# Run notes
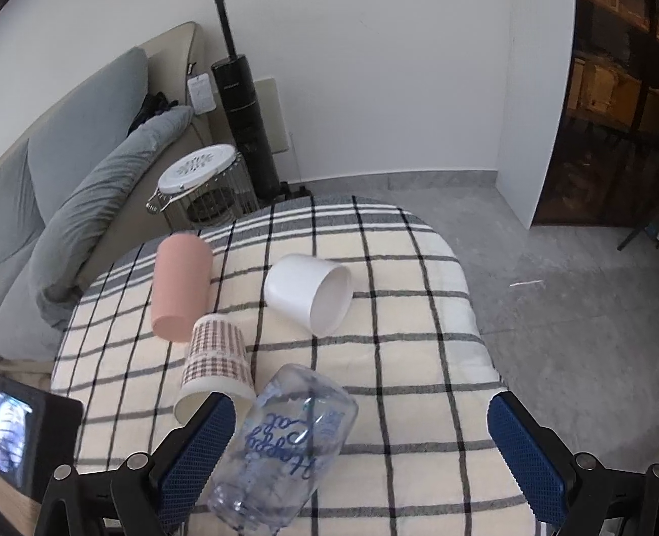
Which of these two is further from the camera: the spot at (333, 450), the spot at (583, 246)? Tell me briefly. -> That would be the spot at (583, 246).
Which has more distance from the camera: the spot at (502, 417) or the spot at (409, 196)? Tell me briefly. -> The spot at (409, 196) sits farther back.
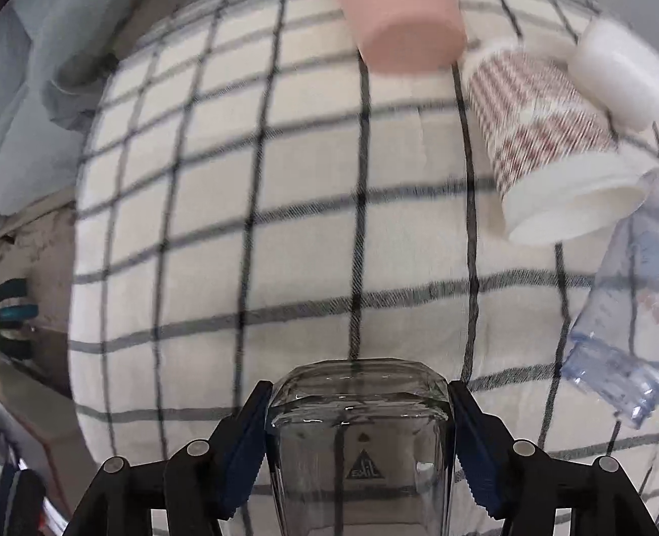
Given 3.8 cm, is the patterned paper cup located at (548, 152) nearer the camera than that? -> no
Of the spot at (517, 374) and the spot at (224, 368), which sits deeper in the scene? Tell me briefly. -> The spot at (224, 368) lies farther out.
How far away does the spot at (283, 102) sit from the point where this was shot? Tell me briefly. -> About 17.0 cm from the camera.
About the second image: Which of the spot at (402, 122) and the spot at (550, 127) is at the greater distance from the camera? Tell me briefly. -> The farther one is the spot at (402, 122).
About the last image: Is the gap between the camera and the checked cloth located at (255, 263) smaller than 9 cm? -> no
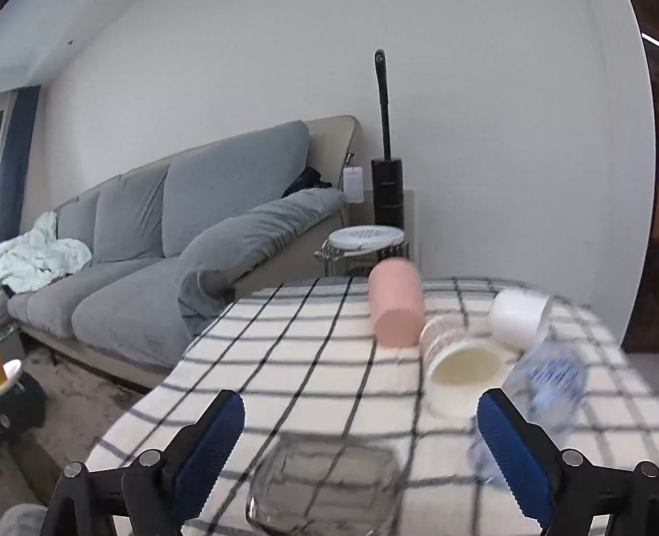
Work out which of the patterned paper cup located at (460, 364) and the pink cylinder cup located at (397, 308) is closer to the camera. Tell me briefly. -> The patterned paper cup, it seems.
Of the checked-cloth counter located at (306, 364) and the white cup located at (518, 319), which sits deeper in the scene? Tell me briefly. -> The checked-cloth counter is the more distant one.
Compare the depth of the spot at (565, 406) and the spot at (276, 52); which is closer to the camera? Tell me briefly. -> The spot at (565, 406), I think.
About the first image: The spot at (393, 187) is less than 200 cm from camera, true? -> yes
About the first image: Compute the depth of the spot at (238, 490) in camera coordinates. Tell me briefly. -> Roughly 14.9 cm.
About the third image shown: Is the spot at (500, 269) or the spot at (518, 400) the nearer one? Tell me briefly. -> The spot at (518, 400).
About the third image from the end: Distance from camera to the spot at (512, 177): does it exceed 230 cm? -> no
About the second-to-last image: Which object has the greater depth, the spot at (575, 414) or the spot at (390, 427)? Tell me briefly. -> The spot at (575, 414) is further away.
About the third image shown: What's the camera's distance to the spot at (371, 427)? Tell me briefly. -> Roughly 23.3 cm from the viewpoint.
